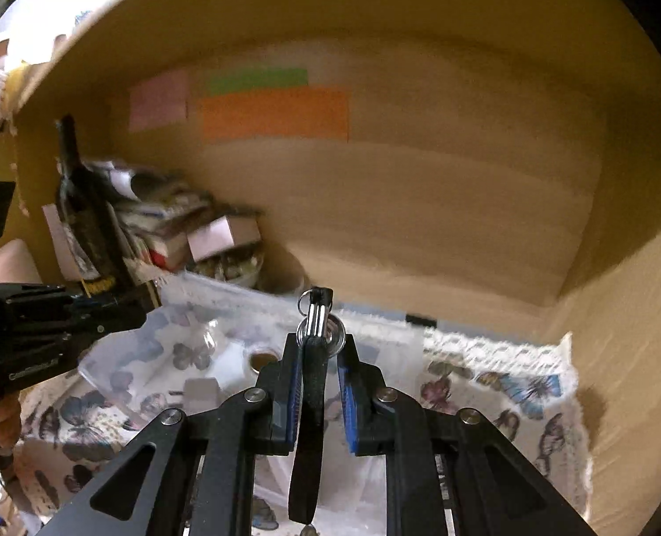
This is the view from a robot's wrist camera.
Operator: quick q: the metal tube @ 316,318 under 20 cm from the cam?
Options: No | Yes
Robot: Yes
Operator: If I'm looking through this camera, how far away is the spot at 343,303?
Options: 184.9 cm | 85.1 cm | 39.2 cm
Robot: 39.2 cm
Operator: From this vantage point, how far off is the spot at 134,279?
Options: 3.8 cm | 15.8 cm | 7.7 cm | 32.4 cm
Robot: 32.4 cm
